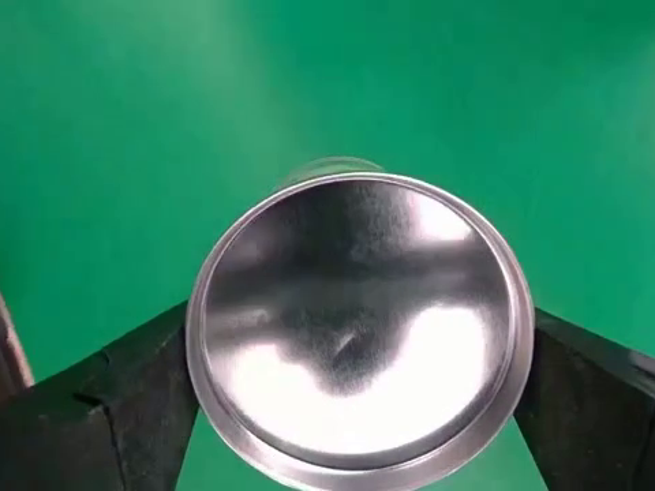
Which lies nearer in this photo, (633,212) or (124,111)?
(633,212)

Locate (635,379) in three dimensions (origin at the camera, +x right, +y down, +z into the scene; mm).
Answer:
(45, 20, 66)

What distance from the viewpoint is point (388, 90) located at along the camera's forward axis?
0.297m

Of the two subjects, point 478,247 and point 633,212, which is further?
point 633,212

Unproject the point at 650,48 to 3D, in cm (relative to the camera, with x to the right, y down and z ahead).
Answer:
(20.4, -12.5, 28.2)

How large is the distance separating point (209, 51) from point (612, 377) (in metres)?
0.319

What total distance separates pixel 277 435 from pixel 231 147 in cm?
24.5

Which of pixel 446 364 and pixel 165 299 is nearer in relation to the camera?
pixel 446 364

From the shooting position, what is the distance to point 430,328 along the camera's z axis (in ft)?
0.301

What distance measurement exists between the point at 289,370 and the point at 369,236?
0.032 meters

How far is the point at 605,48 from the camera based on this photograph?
0.285 metres

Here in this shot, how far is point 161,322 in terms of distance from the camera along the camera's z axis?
0.087 m

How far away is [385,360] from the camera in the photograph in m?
0.092

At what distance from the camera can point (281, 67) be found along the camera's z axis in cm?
30.7

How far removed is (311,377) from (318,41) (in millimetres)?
272

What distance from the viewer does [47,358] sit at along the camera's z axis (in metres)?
0.306

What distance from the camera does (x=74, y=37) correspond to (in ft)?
1.073

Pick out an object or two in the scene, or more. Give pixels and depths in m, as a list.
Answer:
- can (360, 328): 0.092 m
